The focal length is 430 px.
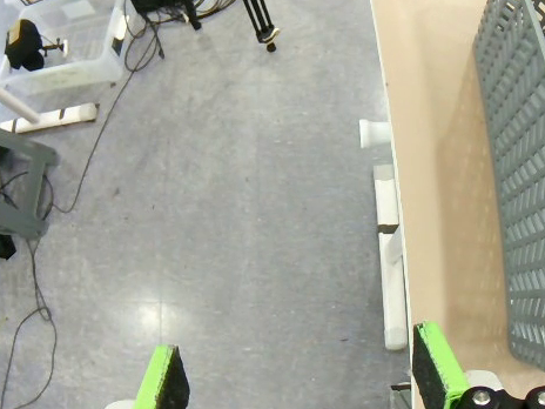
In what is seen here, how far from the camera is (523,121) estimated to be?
23.1cm

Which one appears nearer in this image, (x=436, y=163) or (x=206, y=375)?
(x=436, y=163)

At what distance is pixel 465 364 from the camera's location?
272mm

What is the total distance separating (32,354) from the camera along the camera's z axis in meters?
1.256

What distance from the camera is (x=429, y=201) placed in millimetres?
305

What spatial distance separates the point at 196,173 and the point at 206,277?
31.8 cm

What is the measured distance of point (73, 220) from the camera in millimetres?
1329

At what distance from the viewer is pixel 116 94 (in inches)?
55.50

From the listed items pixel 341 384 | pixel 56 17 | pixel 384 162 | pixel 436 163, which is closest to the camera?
pixel 436 163

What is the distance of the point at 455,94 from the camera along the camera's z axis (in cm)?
32.0

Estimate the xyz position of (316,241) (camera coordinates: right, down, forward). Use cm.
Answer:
(12.3, 10.3, 118.2)

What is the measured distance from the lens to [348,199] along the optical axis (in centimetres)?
119.2

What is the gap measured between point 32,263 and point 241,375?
82.9 cm

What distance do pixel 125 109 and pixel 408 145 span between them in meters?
1.266

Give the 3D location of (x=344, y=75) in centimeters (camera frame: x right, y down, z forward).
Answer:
(22.1, -40.4, 127.6)

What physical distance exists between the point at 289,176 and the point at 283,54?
0.419 metres

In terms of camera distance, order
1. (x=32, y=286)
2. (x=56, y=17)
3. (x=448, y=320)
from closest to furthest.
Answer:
1. (x=448, y=320)
2. (x=32, y=286)
3. (x=56, y=17)

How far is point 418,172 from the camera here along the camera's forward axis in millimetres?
311

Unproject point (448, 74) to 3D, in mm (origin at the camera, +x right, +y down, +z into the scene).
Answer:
(146, -111, 325)

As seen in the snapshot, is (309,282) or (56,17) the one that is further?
(56,17)

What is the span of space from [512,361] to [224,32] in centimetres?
137.6

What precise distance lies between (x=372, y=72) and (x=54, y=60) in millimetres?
1220

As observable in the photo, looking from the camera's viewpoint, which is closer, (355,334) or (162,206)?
(355,334)
